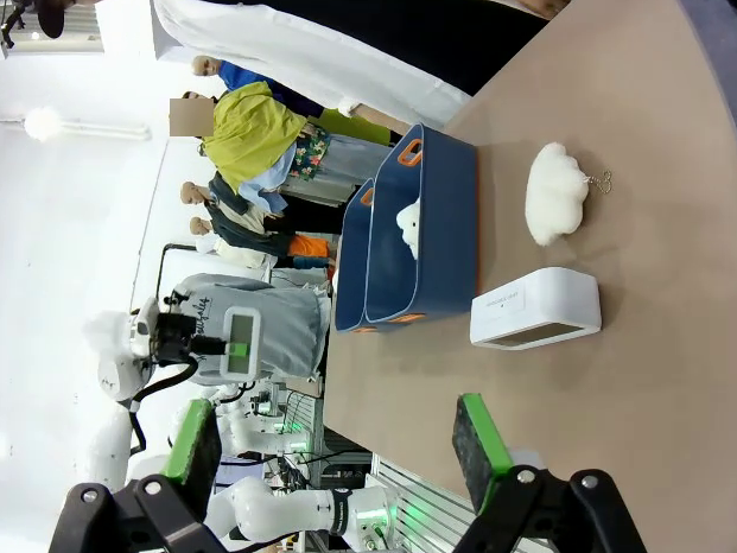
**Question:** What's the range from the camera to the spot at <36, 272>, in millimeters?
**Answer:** 3742 mm

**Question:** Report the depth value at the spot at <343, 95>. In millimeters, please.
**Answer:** 778 mm

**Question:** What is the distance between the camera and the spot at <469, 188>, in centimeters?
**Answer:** 58.4 cm

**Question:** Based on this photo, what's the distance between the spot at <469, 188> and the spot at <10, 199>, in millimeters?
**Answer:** 5439 mm

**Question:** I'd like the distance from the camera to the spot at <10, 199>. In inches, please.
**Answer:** 147.1 in

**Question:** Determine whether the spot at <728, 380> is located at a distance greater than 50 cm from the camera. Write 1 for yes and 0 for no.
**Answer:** 0

